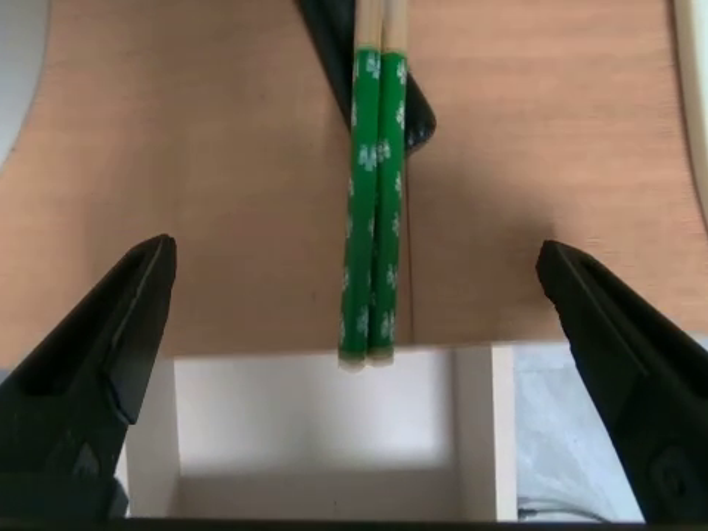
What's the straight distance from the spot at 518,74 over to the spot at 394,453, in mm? Approximately 490 mm.
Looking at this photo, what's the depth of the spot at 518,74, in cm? Approximately 14.5 cm.
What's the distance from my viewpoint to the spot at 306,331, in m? Approximately 0.140 m.
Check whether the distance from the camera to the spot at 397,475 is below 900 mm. Yep.
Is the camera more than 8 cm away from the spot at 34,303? Yep.
